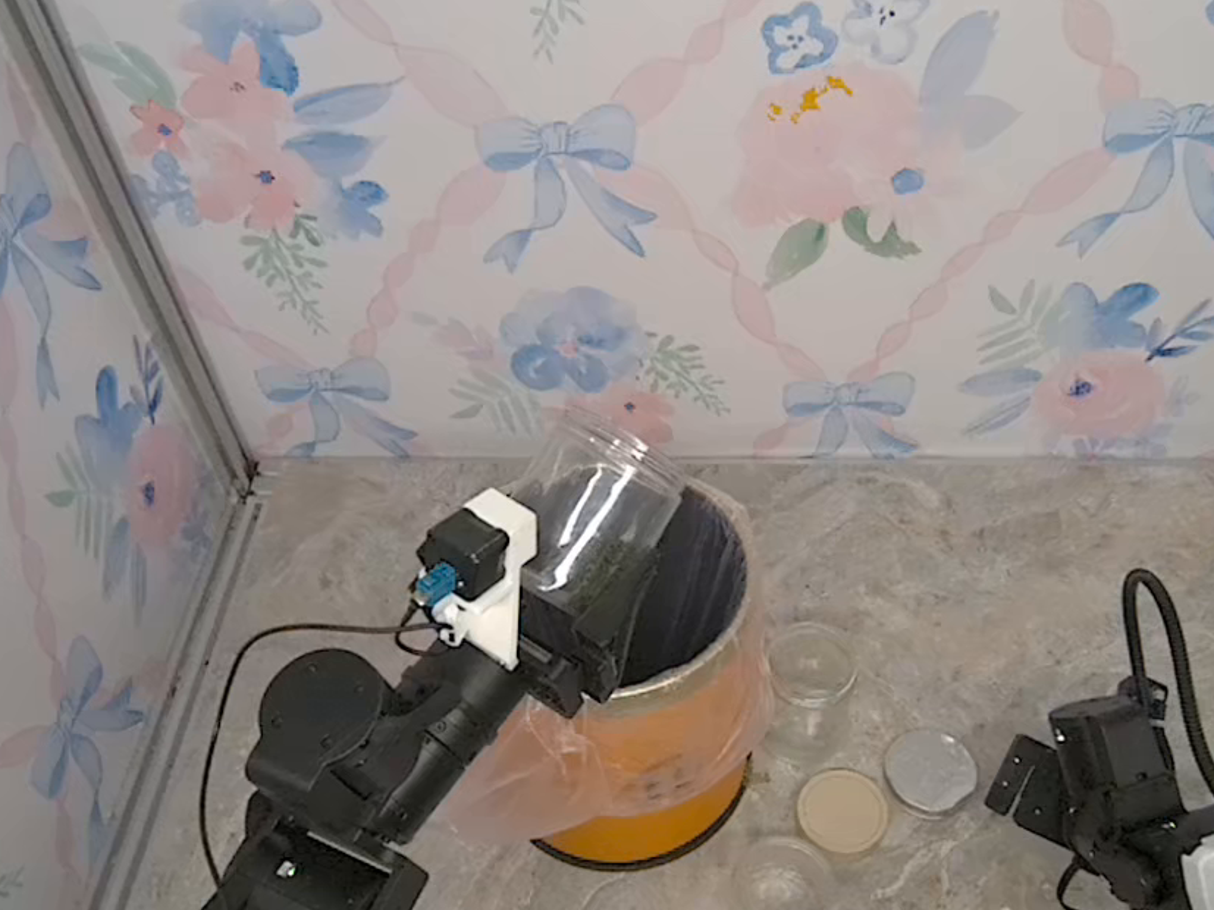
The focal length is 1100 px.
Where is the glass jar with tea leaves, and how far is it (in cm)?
(812, 668), 94.2 cm
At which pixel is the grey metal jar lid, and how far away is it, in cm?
(929, 772), 99.0 cm
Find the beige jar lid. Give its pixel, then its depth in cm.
(841, 812), 95.4 cm
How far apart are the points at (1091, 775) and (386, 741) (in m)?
0.491
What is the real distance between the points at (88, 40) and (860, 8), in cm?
63.5
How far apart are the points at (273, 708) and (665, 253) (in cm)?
70.5
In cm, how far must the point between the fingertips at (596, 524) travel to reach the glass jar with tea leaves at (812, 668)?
36.0
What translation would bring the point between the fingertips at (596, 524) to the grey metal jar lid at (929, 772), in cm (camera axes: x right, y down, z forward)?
26.7, 20.6, 35.3
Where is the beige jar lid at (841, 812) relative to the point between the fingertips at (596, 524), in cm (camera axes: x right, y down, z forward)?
18.3, 23.5, 31.8
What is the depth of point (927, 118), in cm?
96.3
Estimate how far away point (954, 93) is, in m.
0.945
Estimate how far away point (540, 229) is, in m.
1.050
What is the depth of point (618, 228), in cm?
105.1
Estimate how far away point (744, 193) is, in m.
1.017
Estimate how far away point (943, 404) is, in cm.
123.4
